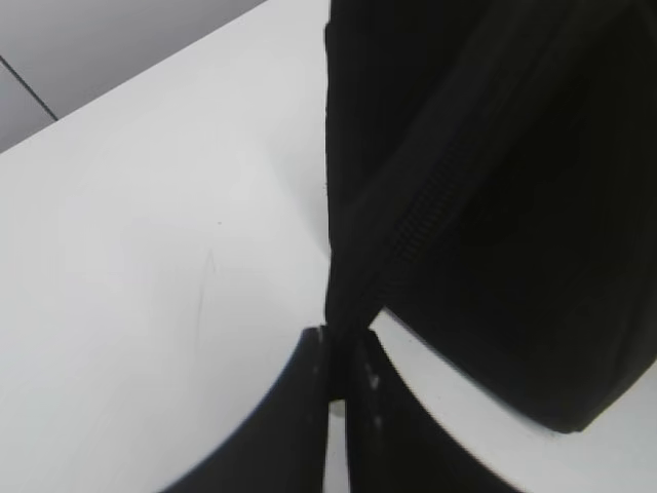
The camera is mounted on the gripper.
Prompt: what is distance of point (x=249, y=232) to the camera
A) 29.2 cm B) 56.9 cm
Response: A

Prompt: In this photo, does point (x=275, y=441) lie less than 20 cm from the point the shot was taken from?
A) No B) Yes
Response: B

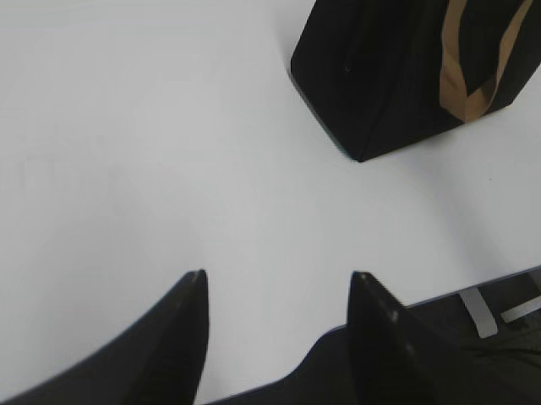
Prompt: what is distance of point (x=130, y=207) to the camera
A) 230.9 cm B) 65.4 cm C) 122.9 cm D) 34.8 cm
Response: D

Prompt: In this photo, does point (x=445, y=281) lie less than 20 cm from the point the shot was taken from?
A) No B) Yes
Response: A

